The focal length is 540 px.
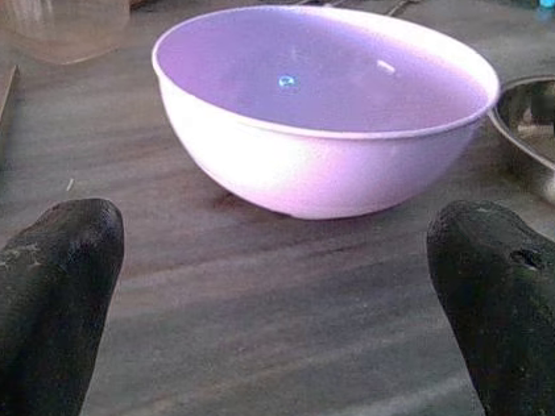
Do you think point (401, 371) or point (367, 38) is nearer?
point (401, 371)

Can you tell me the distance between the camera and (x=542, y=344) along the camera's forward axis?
6.8cm

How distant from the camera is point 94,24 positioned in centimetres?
35.0

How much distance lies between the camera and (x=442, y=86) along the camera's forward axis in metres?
0.245

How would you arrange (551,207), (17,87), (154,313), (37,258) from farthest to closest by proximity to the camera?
(17,87) → (551,207) → (154,313) → (37,258)

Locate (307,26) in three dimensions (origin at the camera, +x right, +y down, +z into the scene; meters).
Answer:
(0.015, -0.093, 0.275)

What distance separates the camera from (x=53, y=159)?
0.827ft

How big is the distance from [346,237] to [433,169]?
47 mm

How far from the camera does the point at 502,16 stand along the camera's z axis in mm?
518

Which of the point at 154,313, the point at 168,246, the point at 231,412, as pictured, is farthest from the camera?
the point at 168,246

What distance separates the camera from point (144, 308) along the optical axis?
18.2 centimetres

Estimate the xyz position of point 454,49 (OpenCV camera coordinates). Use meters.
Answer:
(0.079, -0.071, 0.243)

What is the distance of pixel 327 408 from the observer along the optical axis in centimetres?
15.8

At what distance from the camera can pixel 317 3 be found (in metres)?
0.508

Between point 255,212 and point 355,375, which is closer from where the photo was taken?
point 355,375

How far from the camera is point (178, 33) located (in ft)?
0.770

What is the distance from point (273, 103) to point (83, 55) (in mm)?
161

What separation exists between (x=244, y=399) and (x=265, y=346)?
21 millimetres

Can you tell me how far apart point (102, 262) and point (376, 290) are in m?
0.130

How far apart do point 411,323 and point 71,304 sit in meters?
0.140

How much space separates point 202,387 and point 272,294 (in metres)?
0.046

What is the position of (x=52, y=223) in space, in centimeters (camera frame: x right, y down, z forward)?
(-3.6, 0.2, 8.3)

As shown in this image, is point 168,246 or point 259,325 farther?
point 168,246
